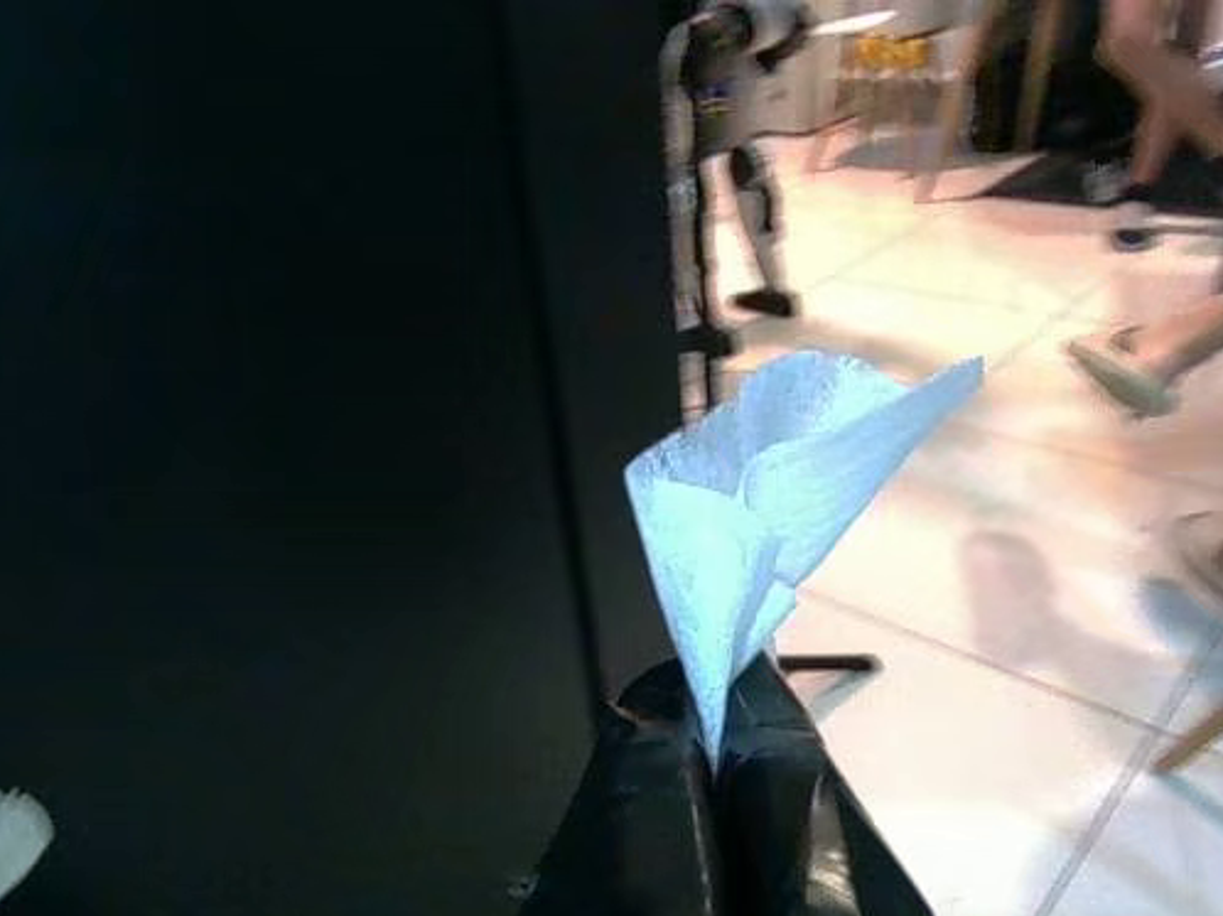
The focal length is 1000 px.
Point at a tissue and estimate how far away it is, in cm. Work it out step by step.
Position in the image: (787, 489)
Edge pixels: (670, 435), (830, 549)
Apparent size = √((830 − 670)² + (549 − 435)²) = 196 px
Physical size ≈ 2.1 cm
Depth = focal length × physical size / apparent size = 1000 × 2.1 / 196 = 10.7 cm
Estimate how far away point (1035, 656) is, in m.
1.178
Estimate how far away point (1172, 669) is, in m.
1.143
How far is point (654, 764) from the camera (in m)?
0.076
